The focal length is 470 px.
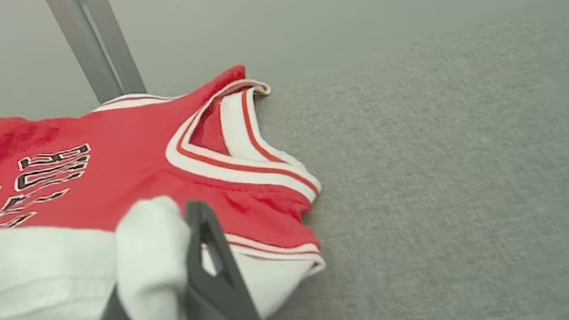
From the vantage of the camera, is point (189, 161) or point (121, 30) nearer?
point (189, 161)

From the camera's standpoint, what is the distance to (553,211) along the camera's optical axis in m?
0.212

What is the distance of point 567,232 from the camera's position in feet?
0.665

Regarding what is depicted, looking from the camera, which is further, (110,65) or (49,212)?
(110,65)

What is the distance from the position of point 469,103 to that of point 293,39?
0.407 meters

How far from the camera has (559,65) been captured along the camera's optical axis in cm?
30.0

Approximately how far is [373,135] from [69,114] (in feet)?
1.784

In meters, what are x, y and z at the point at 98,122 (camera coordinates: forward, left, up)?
(0.361, 0.149, 0.031)

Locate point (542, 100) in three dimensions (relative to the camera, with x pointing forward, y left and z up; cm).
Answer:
(27.5, -12.6, 3.0)

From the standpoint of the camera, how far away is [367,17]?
2.162ft

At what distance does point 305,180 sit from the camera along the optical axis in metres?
0.237

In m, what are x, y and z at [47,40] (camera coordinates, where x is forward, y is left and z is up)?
(0.603, 0.326, 0.170)

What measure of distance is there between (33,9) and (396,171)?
1.798ft

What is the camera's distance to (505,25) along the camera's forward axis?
1.195ft

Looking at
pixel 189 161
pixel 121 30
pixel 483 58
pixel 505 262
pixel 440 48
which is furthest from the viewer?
pixel 121 30

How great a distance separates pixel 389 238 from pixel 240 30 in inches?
19.17

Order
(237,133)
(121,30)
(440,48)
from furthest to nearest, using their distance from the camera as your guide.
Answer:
(121,30), (440,48), (237,133)

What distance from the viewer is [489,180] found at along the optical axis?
0.762 ft

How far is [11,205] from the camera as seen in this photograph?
10.81 inches

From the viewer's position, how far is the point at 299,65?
26.95 inches

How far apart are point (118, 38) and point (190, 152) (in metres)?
0.430

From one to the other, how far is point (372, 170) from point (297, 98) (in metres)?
0.103

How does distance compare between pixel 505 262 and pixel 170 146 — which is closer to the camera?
pixel 505 262
